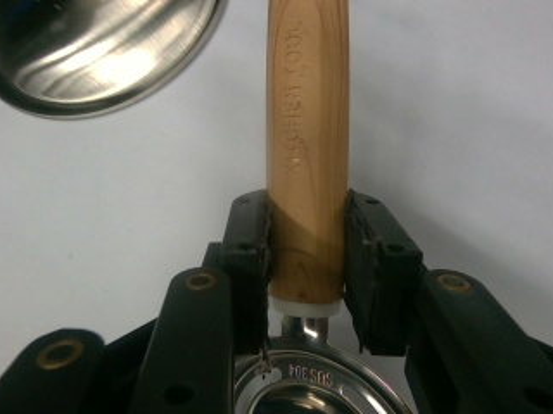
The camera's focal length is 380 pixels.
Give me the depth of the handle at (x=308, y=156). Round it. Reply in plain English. 9 centimeters or so.
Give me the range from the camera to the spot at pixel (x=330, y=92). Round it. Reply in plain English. Maybe 9 centimeters.
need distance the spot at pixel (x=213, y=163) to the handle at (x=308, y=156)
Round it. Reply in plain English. 8 centimeters or so.
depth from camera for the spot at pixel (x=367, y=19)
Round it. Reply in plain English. Maybe 17 centimeters.
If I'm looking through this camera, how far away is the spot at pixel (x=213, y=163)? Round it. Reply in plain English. About 17 centimeters.
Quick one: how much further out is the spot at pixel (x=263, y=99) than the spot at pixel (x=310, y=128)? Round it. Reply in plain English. Just about 8 centimeters.
